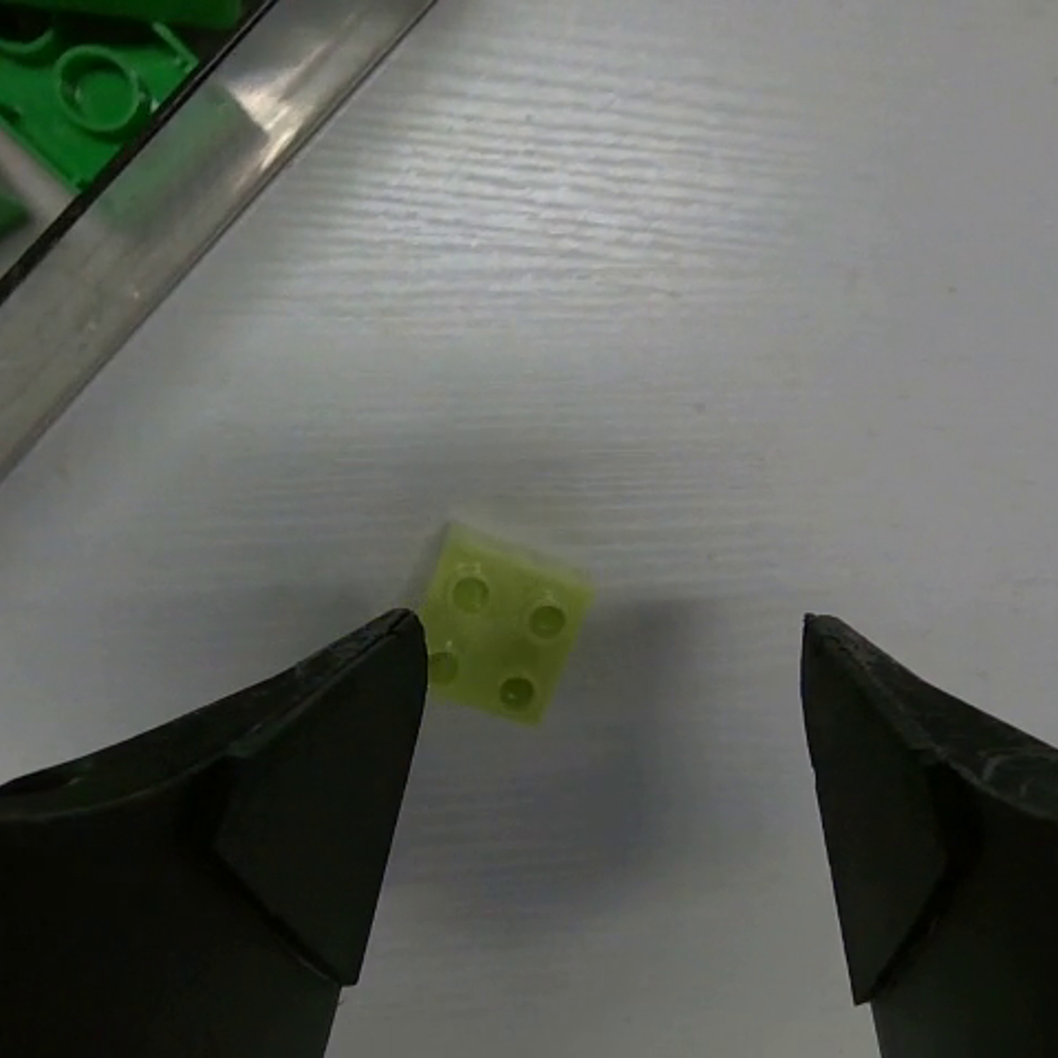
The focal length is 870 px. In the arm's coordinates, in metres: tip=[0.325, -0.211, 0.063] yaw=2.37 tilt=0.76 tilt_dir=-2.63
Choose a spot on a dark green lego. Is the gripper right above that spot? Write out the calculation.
Dark green lego: at (71, 87)
Where the gripper would land: (578, 597)
Offset right in the image ≈ -0.086 m
Offset up in the image ≈ 0.094 m
Image right, in the arm's axes = (cos(yaw), sin(yaw)) = (cos(2.37), sin(2.37)) = (-0.717, 0.697)
Image up, in the arm's axes = (-sin(yaw), cos(yaw)) = (-0.697, -0.717)
Move = offset right * image right + offset up * image up = -0.086 * (-0.717, 0.697) + 0.094 * (-0.697, -0.717) = (-0.004, -0.127) m
New position = tip + move = (0.325, -0.211) + (-0.004, -0.127) = (0.321, -0.338) m
Distance to move = sqrt((-0.004)^2 + (-0.127)^2) = 0.127 m
Lined up (within 0.02 m)? 0.127 >= 0.02, so no
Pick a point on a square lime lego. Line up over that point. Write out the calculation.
Square lime lego: at (503, 607)
Where the gripper would land: (578, 597)
Offset right in the image ≈ -0.016 m
Offset up in the image ≈ -0.001 m
Image right, in the arm's axes = (cos(yaw), sin(yaw)) = (cos(2.37), sin(2.37)) = (-0.717, 0.697)
Image up, in the arm's axes = (-sin(yaw), cos(yaw)) = (-0.697, -0.717)
Move = offset right * image right + offset up * image up = -0.016 * (-0.717, 0.697) + (-0.001) * (-0.697, -0.717) = (0.012, -0.010) m
New position = tip + move = (0.325, -0.211) + (0.012, -0.010) = (0.337, -0.221) m
Distance to move = sqrt(0.012^2 + (-0.010)^2) = 0.016 m
Lined up before moving (within 0.02 m)? 0.016 < 0.02, so yes
